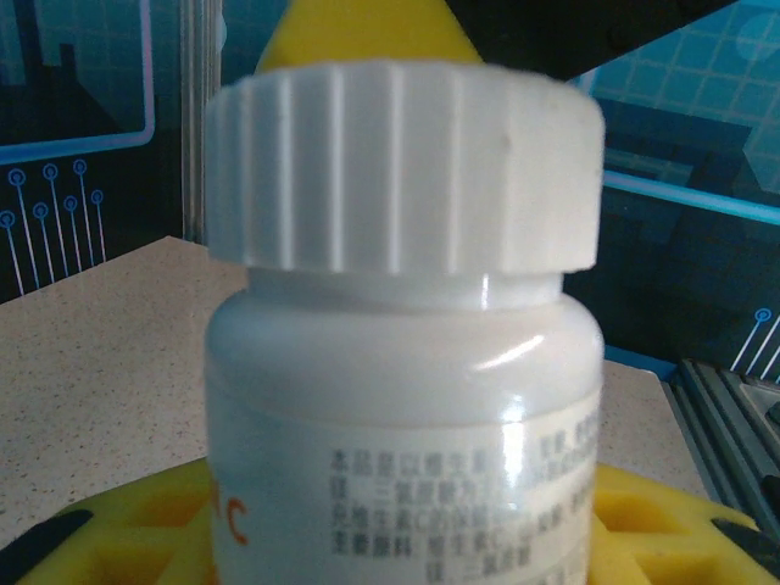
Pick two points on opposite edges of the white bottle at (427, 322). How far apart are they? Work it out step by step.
Physical size ≈ 4.9 cm
Edge pixels: (211, 322), (594, 322)
Apparent size = 594 − 211 = 383 px
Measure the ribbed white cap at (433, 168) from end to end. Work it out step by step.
Physical size ≈ 5.1 cm
Edge pixels: (207, 163), (601, 172)
Apparent size = √((601 − 207)² + (172 − 163)²) = 394 px
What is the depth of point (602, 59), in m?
0.116
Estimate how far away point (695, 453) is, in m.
0.484
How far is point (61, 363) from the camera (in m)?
0.421
